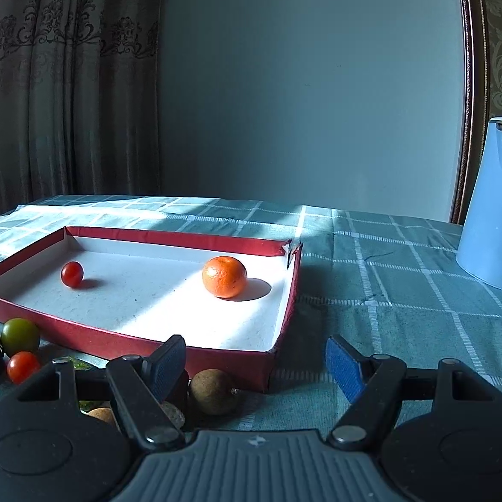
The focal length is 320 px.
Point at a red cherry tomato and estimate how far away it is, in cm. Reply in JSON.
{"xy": [72, 273], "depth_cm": 30.1}
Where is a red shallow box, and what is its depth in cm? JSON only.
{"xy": [123, 341], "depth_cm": 19.7}
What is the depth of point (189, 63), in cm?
114.5
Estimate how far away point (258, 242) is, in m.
0.36
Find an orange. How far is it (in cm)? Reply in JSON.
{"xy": [224, 277], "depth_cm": 29.4}
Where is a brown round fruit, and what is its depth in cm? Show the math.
Location: (214, 392)
Edge pixels: (189, 392), (238, 392)
Span in the image = 238 - 189 = 49 px
Physical span ≈ 2.9 cm
Depth = focal length × physical span / span in the image = 320 × 2.9 / 49 = 18.9 cm
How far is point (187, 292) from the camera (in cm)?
31.4
